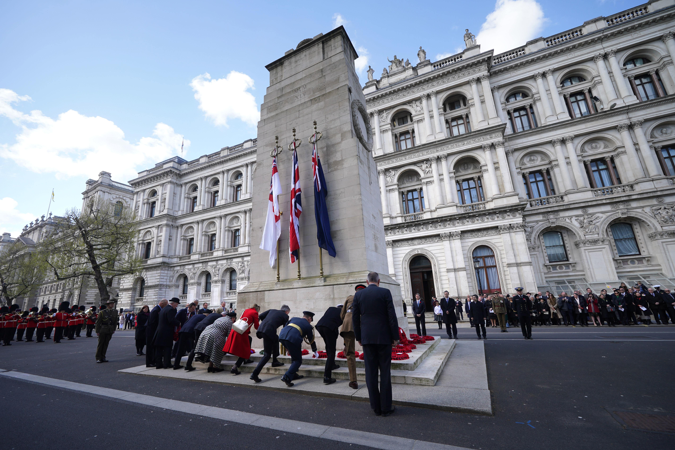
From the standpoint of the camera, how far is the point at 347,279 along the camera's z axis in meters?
7.43

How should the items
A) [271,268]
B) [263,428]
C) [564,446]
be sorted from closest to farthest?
[564,446], [263,428], [271,268]

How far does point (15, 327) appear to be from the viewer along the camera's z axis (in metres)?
16.4

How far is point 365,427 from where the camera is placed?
3.66 meters

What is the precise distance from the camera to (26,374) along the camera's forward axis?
24.6ft

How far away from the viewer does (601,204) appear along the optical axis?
21727 millimetres

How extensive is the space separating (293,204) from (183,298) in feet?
119

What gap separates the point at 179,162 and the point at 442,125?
38622 millimetres

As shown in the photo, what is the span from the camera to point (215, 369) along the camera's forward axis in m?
6.88

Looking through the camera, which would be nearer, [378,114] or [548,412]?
[548,412]

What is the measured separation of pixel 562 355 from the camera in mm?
7315

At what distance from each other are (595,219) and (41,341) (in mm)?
36432

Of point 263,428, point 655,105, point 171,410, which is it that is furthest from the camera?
point 655,105

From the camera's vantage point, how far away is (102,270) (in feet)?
85.3

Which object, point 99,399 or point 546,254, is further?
point 546,254

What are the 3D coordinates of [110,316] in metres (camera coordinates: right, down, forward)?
(-7.19, 2.89, 9.30)

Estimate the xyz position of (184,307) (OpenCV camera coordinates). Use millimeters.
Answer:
(-4211, 2267, 8098)

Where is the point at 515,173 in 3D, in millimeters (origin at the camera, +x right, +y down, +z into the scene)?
(14953, -4300, 24931)

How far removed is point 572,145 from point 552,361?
24074 mm

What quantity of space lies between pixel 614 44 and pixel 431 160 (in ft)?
56.4

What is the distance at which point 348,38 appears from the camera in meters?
10.5

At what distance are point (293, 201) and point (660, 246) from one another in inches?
1002

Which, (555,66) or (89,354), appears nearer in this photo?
(89,354)
